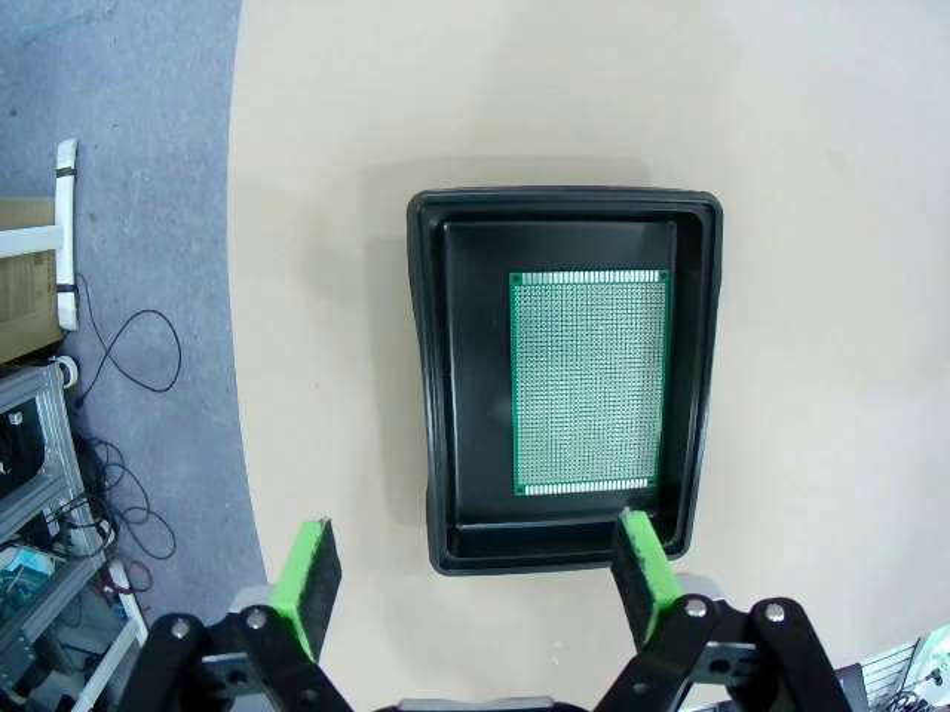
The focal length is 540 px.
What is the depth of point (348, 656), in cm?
31.7
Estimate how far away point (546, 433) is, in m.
0.272
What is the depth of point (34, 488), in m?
0.953
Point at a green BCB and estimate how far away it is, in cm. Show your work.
Pixel: (590, 380)
Endpoints: (513, 384), (664, 381)
Apparent size = √((664 − 513)² + (384 − 381)²) = 151 px
True size ≈ 7.9 cm
Distance = focal length × true size / apparent size = 540 × 7.9 / 151 = 28.3 cm
